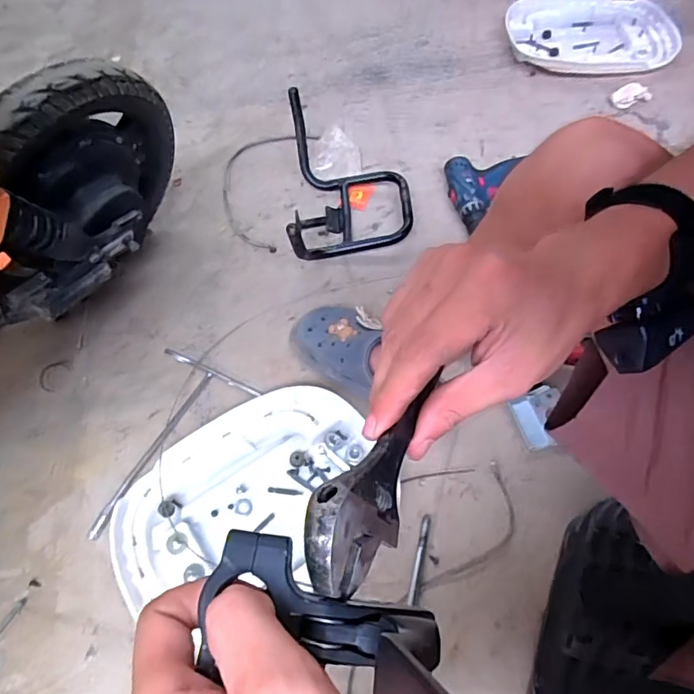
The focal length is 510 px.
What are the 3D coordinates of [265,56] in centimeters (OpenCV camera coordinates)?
(-18.9, -67.3, 118.7)

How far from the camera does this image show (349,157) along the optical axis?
100.3 cm

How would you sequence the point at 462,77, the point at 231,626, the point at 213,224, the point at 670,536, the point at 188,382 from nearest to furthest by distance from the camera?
the point at 231,626 → the point at 670,536 → the point at 188,382 → the point at 213,224 → the point at 462,77

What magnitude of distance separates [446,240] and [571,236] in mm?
638

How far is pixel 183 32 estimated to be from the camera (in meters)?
1.23

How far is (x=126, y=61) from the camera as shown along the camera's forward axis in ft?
3.87

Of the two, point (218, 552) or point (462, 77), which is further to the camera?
point (462, 77)

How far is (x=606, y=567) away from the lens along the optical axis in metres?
0.52

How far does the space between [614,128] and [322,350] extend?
0.47 m

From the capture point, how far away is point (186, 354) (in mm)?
801

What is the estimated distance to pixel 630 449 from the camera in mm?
389

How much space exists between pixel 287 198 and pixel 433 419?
81.0 cm

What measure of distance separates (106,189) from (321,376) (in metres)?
0.39

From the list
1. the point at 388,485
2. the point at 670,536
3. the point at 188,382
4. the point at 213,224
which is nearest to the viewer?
the point at 388,485

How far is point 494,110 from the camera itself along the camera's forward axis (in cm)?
108.8

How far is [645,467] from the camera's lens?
0.38 metres

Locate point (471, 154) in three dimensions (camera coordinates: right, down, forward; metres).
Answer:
(0.243, -0.376, 1.015)

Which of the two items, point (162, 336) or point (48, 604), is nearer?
point (48, 604)

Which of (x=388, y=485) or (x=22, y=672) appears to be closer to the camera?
(x=388, y=485)

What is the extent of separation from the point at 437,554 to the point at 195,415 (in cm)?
38.9

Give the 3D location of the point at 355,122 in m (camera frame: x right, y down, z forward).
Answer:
(0.017, -0.463, 1.061)

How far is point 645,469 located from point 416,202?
2.243 ft

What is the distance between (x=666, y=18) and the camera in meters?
1.22
